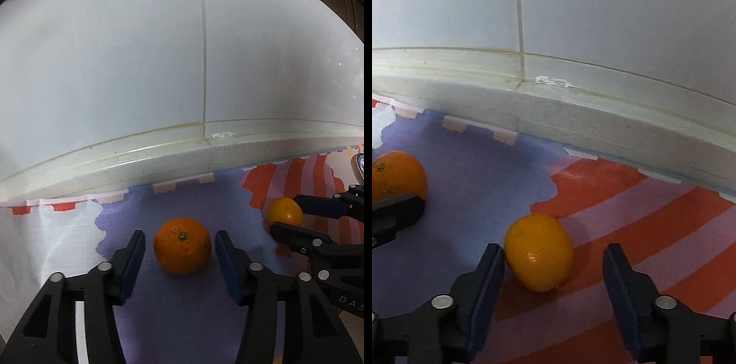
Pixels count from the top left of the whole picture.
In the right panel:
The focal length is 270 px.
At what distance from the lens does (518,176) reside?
15.2 cm

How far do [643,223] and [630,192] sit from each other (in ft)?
0.06

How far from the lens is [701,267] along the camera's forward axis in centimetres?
11.9

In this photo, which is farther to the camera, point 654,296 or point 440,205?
point 440,205

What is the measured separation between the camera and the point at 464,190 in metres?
0.15

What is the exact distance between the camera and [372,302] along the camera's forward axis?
0.10 m

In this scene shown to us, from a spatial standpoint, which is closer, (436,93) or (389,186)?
(389,186)

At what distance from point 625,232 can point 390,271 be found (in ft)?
0.40

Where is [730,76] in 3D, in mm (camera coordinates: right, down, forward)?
(103, -60, 126)

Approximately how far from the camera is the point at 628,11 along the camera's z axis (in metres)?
0.13

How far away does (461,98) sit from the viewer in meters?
0.18

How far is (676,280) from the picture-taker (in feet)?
0.38

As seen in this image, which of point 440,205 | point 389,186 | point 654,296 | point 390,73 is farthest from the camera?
point 390,73

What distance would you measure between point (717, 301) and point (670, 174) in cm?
8.1

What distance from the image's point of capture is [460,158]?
0.16 m

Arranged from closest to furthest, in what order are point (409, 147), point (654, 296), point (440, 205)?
point (654, 296)
point (440, 205)
point (409, 147)

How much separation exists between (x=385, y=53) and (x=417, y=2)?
6.1cm

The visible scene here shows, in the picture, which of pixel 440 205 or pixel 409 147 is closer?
pixel 440 205

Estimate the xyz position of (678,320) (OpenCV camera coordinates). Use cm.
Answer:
(3.7, 4.1, 6.8)

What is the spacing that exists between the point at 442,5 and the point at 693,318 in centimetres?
23.5

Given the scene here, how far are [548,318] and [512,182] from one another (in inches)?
2.97

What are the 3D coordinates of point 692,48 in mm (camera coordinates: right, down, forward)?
(78, -74, 126)

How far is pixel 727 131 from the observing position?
0.453 ft
